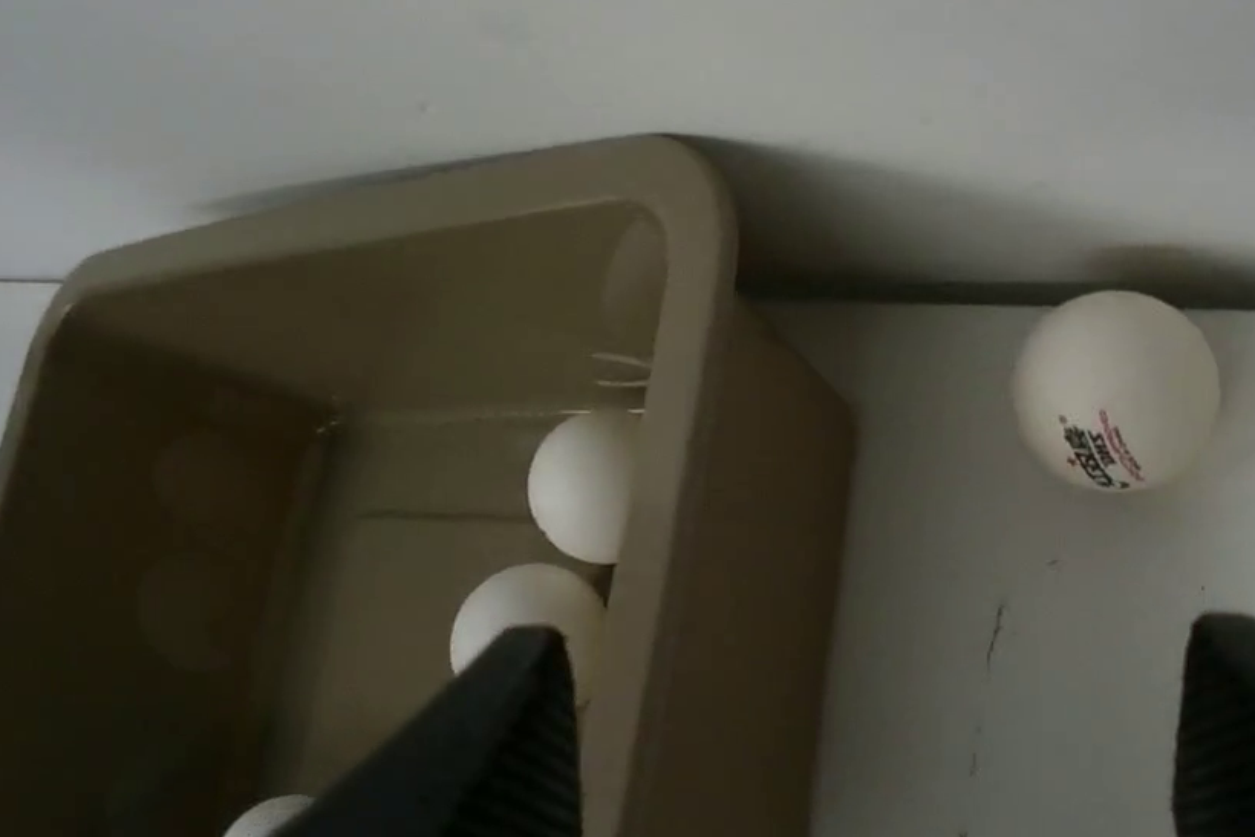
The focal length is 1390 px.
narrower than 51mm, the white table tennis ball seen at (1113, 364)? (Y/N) Y
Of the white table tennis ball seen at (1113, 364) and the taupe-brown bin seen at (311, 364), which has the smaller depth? white table tennis ball
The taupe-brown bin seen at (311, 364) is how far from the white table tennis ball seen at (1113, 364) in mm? 289
